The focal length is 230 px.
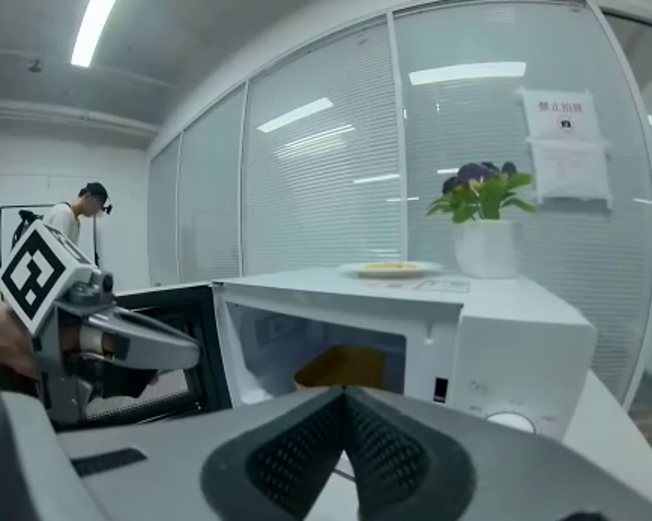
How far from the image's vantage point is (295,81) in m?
1.236

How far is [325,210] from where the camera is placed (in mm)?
1138

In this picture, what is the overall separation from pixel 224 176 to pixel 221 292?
154.5cm

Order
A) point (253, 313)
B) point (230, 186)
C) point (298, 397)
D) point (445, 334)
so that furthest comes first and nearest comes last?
point (230, 186), point (253, 313), point (445, 334), point (298, 397)

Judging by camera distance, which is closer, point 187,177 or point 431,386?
point 431,386

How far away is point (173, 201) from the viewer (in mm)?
2100

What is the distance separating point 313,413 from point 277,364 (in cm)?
38.9

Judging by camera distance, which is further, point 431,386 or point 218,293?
point 218,293

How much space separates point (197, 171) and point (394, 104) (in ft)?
5.559

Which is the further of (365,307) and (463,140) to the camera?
(463,140)

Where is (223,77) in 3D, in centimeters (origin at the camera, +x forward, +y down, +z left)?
(164.8, -162.7, 94.1)

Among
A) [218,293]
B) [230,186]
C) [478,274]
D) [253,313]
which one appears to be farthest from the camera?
[230,186]

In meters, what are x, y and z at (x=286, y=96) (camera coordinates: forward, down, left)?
(1.274, -1.039, 0.269)

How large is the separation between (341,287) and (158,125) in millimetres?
3665

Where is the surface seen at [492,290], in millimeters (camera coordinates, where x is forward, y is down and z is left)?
(170, 26, -148)

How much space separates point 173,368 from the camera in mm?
167

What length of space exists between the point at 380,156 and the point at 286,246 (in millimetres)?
693

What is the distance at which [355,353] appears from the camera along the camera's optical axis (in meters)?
0.422

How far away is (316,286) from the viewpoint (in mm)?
243

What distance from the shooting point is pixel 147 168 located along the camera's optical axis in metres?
2.579

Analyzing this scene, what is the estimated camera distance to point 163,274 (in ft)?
7.651

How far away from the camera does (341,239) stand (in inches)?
43.00

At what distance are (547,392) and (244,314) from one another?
38.9 cm
